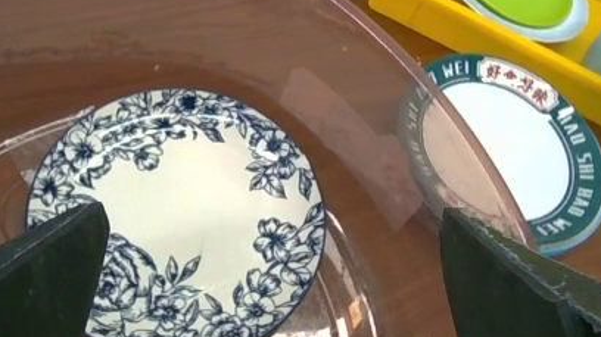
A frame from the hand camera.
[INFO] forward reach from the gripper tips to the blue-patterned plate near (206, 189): 183 mm
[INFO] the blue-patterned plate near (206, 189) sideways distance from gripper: left: 66 mm
